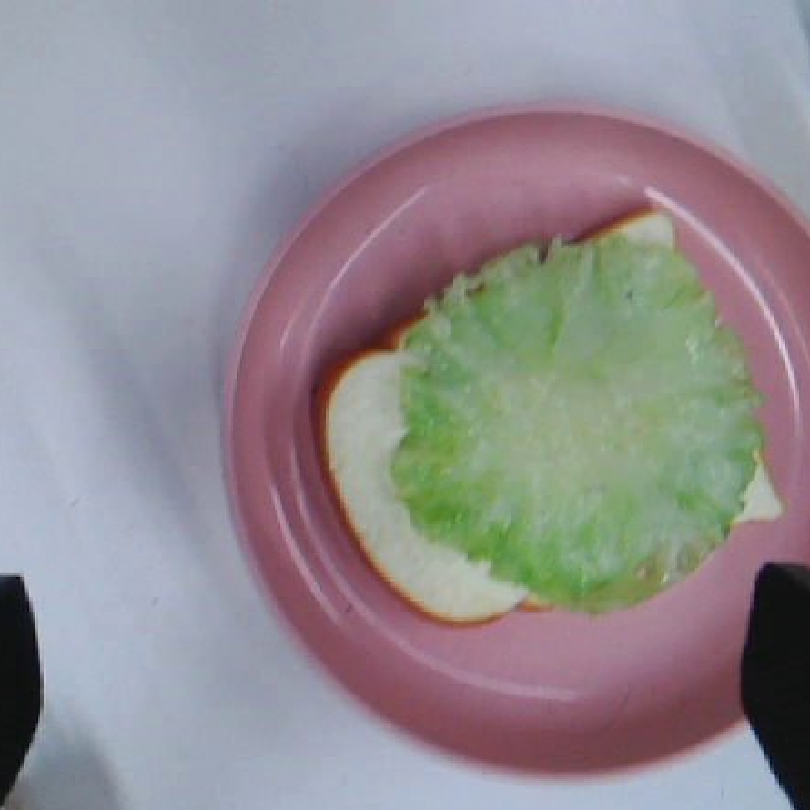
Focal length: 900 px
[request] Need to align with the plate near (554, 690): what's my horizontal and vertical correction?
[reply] right by 5 centimetres, down by 12 centimetres
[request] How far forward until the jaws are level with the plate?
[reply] 14 centimetres
